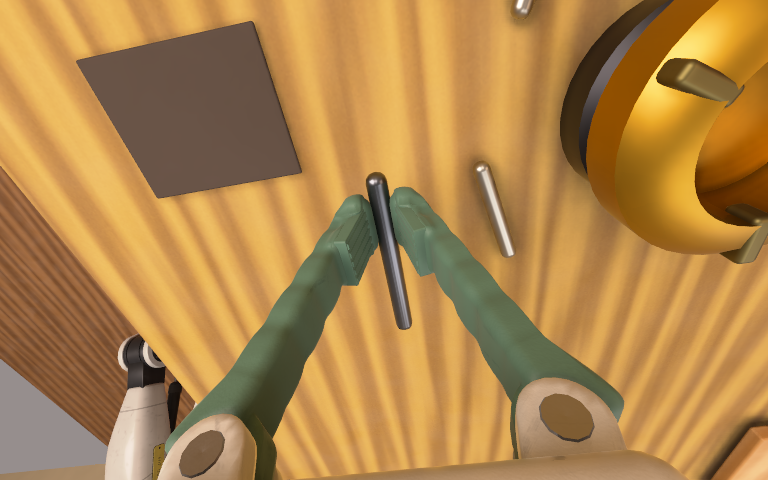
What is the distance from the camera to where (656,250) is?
26.4cm

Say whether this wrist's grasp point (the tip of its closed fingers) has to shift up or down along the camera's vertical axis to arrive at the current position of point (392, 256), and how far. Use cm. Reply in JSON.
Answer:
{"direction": "down", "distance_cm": 2.1}

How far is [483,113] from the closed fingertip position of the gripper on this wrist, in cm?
9.9

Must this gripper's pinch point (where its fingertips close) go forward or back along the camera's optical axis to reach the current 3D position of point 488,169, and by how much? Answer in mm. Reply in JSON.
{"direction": "forward", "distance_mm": 39}

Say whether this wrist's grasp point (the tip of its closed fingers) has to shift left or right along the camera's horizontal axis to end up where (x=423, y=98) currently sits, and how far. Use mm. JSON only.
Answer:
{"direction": "right", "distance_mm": 25}

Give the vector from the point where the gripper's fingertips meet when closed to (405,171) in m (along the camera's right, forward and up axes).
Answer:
(0.015, 0.051, 0.036)

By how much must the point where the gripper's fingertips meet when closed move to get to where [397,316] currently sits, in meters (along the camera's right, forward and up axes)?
(0.009, 0.030, -0.061)

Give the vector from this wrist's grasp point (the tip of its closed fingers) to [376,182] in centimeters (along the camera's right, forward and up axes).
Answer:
(-0.4, -1.8, 1.6)

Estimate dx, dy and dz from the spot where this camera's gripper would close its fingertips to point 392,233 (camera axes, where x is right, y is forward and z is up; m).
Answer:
(0.005, -0.002, -0.009)

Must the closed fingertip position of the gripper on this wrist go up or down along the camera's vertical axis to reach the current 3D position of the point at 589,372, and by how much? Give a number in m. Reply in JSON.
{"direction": "down", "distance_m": 0.042}

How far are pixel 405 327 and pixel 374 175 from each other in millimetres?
104

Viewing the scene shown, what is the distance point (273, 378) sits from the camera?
9.4cm

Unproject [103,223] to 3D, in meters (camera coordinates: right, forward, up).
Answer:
(-0.216, 0.248, 0.013)

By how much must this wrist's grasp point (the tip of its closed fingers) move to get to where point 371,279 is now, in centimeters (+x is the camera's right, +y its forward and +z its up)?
(-1.1, 10.2, -4.6)

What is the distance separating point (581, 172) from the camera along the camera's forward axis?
0.701ft

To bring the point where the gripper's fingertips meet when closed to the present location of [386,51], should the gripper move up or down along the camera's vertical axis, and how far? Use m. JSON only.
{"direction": "up", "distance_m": 0.098}

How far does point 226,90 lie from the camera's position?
0.197 metres

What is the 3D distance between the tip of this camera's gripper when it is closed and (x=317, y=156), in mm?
79
